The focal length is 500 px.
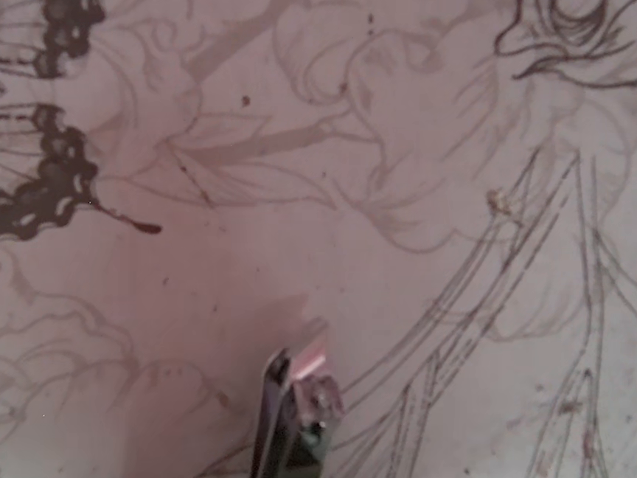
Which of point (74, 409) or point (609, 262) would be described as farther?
point (609, 262)

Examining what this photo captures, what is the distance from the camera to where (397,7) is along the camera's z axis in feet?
0.31

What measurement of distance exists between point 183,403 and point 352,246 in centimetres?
4.4

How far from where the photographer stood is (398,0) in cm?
9.6

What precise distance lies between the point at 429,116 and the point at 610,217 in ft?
0.13

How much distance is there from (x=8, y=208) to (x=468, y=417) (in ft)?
0.32

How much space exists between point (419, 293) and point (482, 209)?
0.02 meters

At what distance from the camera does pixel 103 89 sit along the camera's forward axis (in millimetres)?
85

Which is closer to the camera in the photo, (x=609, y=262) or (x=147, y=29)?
(x=147, y=29)

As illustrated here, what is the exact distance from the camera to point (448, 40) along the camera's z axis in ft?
0.32

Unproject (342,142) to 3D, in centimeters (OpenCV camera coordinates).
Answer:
(0.4, -1.7, 9.7)

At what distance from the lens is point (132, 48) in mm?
86

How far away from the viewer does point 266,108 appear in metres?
0.09

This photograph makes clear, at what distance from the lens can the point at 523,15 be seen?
10.1 centimetres

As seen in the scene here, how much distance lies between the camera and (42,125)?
83 millimetres

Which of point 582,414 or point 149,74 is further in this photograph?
point 582,414

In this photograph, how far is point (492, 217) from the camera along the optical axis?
0.10 meters

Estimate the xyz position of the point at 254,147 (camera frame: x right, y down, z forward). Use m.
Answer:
(-0.013, -0.016, 0.093)

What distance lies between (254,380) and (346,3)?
2.72 inches

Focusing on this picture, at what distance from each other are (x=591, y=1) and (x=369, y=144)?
0.05m

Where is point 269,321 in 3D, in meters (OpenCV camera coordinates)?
(-0.010, 0.015, 0.098)
